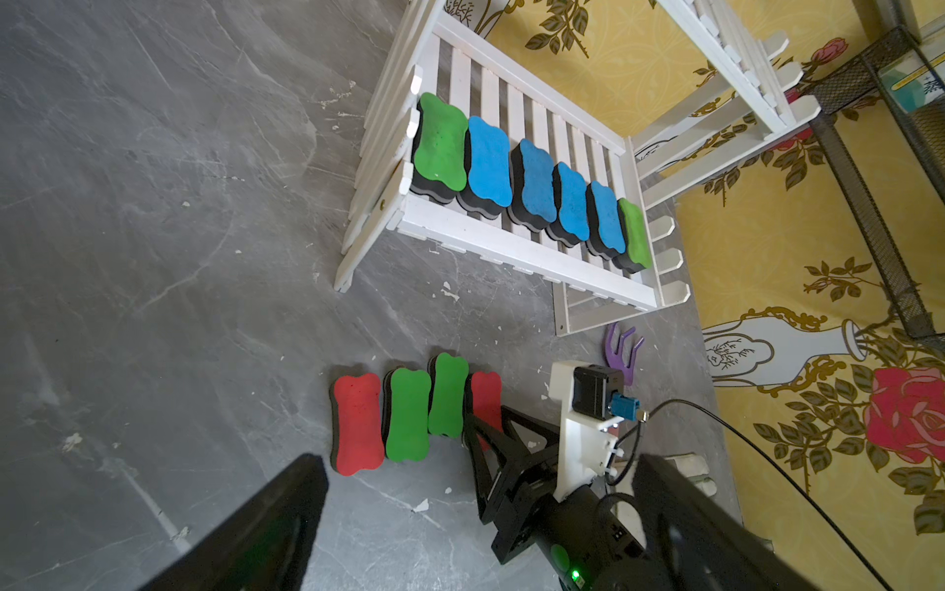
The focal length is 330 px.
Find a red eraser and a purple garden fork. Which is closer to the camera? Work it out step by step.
Red eraser: pixel (356, 392), depth ≈ 27.2 cm
Purple garden fork: pixel (615, 355), depth ≈ 49.3 cm
Comparison: 27.2 < 49.3
Closer to the camera: red eraser
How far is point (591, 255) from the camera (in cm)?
31.7
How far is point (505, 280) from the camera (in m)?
0.430
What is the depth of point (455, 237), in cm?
22.0
